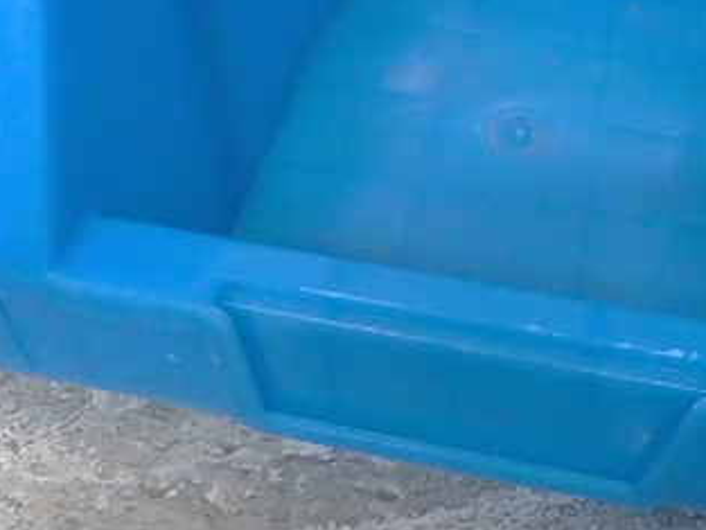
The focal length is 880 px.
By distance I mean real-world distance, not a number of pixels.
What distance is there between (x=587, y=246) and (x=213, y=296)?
10.8cm

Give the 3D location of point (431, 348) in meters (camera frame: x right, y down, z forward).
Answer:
(0.012, 0.012, 0.129)

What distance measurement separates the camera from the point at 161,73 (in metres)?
0.163

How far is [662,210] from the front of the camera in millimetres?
217

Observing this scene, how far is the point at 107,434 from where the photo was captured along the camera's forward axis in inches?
7.19

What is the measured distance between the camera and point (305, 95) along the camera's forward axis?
0.248 m

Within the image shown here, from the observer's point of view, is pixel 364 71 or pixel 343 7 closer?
pixel 364 71

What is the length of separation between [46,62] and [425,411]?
7.8 cm

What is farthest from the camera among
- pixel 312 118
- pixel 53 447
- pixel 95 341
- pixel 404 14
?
pixel 404 14

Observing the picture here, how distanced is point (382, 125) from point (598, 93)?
0.206 feet

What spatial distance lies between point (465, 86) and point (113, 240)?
5.42 inches

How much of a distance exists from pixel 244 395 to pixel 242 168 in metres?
0.079

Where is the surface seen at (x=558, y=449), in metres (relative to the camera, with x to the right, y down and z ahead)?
(0.033, 0.030, 0.140)

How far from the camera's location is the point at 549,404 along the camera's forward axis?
132 mm

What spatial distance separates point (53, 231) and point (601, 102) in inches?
6.42

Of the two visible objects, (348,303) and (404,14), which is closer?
(348,303)

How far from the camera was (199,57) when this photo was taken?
0.179 m

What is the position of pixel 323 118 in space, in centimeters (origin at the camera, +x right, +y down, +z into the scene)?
(-0.8, -4.0, 24.1)

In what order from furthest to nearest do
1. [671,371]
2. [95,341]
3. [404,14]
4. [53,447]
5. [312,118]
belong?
[404,14] > [312,118] > [53,447] > [95,341] > [671,371]

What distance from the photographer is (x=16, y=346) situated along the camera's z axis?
158 mm

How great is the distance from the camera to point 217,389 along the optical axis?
5.94 inches

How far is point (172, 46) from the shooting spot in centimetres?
16.7

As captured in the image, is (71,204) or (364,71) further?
(364,71)
